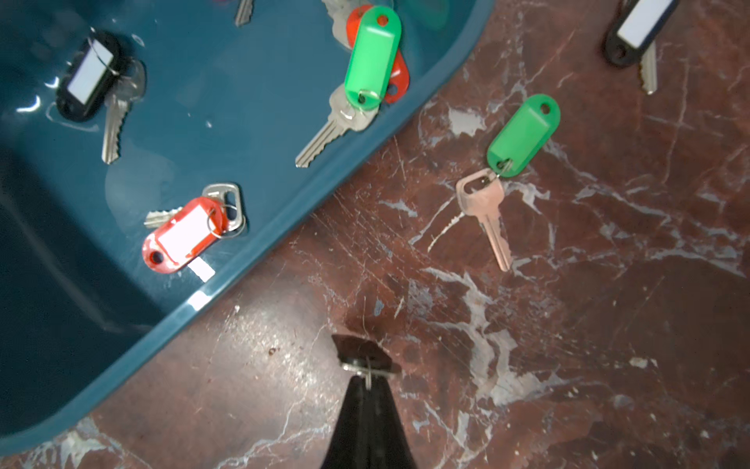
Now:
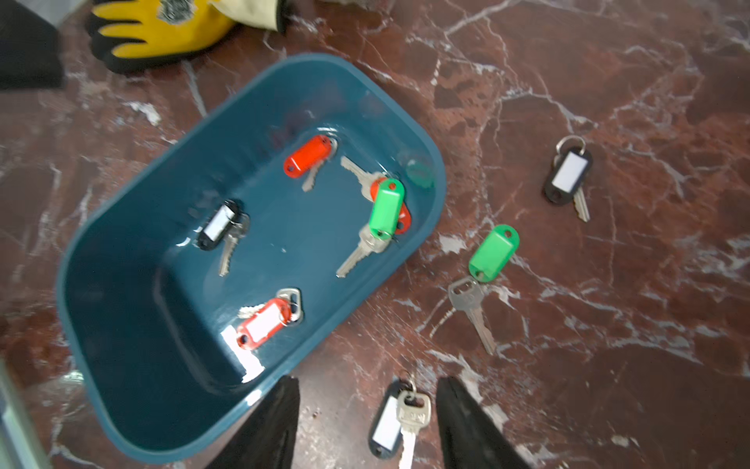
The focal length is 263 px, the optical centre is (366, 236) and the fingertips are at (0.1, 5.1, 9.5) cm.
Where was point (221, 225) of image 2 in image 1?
[95, 78]
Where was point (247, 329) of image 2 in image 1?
[160, 243]
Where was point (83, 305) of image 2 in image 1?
out of view
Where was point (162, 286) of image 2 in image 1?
[5, 178]
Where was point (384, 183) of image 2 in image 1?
[369, 16]
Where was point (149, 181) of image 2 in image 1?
out of view
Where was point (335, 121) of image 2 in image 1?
out of view
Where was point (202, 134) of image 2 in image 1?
out of view
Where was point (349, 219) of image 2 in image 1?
[312, 76]
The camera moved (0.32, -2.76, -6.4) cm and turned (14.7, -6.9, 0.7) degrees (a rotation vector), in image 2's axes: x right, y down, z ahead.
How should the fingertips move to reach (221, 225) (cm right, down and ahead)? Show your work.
Match in image 1: (95, 78)
Lens distortion: small, but non-square pixels can throw off triangulation
Estimated depth ≈ 23.3 cm
Right of the camera = (x − centre x) × depth / focal length = (221 − 366) × 23.3 / 263 = -12.8 cm
Down from the camera = (y − centre y) × depth / focal length = (225 − 236) × 23.3 / 263 = -1.0 cm
Offset = (right, down, depth) − fingertips = (-12.8, -1.0, 23.3) − (0.1, 5.1, 9.5) = (-12.9, -6.1, 13.8) cm
Would closing now pinch that exact spot? no
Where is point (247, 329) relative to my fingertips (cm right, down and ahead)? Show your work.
Match in image 1: (160, 243)
Lens distortion: small
Corrected for the turn = (160, 243) rotated by (-14.7, 6.9, -0.7) degrees = (201, 311)
Disparity in x = 201 − 247 = -46 px
Pixels from centre = 201 − 366 = -165 px
Depth = (focal length × move right − pixels from centre × move ahead) / disparity = (263 × 0.32 − (-165) × (-6.4)) / (-46) = (84.16 − 1056) / (-46) = -971.84 / (-46) = 21.1 cm
Right of the camera ≈ -9.6 cm
Down from the camera ≈ 7.0 cm
Offset = (right, down, depth) − fingertips = (-9.6, 7.0, 21.1) − (0.1, 5.1, 9.5) = (-9.7, 1.9, 11.6) cm
Would closing now pinch that exact spot? no
